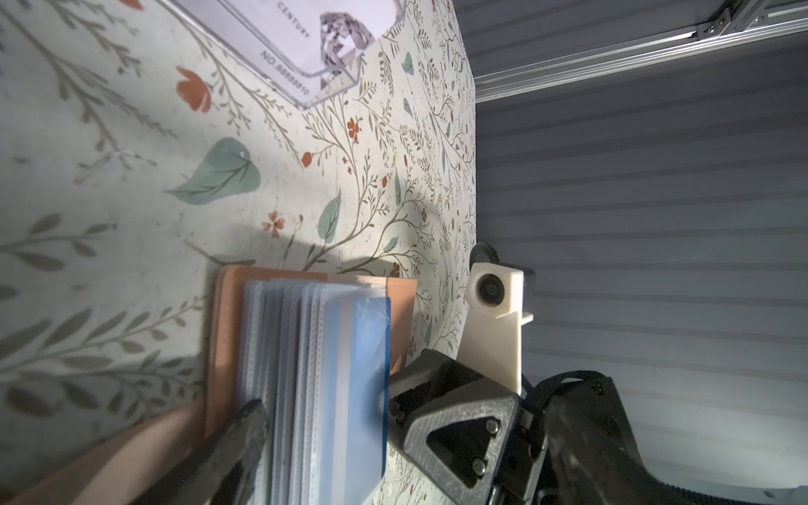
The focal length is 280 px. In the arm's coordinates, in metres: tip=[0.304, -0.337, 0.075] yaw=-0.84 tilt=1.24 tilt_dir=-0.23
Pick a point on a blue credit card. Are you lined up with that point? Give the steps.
Blue credit card: pixel (367, 349)
Where the gripper would land if it went straight down: (331, 403)
Offset right in the picture ≈ 0.026 m
Offset up in the picture ≈ 0.013 m
Picture right, in the arm's axes = (cos(yaw), sin(yaw)) = (cos(-0.84), sin(-0.84)) = (0.667, -0.745)
Picture up, in the arm's axes = (-sin(yaw), cos(yaw)) = (0.745, 0.667)
Move = offset right × picture right + offset up × picture up = 0.026 × (0.667, -0.745) + 0.013 × (0.745, 0.667) = (0.027, -0.011) m
Target = tip + move = (0.304, -0.337) + (0.027, -0.011) = (0.331, -0.348) m
Distance to move = √(0.027² + (-0.011)²) = 0.029 m
Lined up (within 0.02 m)? 0.029 ≥ 0.02, so no
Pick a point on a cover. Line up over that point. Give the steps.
Cover: pixel (223, 327)
Where the gripper would land if it went straight down: (331, 403)
Offset right in the picture ≈ -0.023 m
Offset up in the picture ≈ 0.028 m
Picture right, in the arm's axes = (cos(yaw), sin(yaw)) = (cos(-0.84), sin(-0.84)) = (0.667, -0.745)
Picture up, in the arm's axes = (-sin(yaw), cos(yaw)) = (0.745, 0.667)
Move = offset right × picture right + offset up × picture up = -0.023 × (0.667, -0.745) + 0.028 × (0.745, 0.667) = (0.006, 0.036) m
Target = tip + move = (0.304, -0.337) + (0.006, 0.036) = (0.310, -0.301) m
Distance to move = √(0.006² + 0.036²) = 0.036 m
Lined up before the move (within 0.02 m)? 0.036 ≥ 0.02, so no
